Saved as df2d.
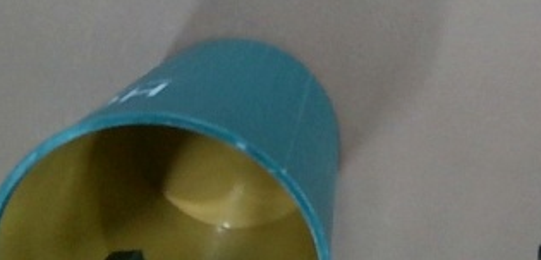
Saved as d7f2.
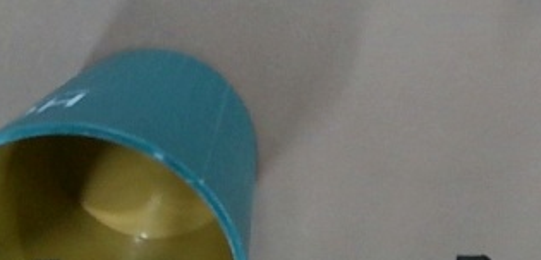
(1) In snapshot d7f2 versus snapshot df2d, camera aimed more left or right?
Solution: right
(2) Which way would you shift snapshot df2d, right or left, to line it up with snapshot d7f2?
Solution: left
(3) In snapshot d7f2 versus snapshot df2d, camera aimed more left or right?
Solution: right
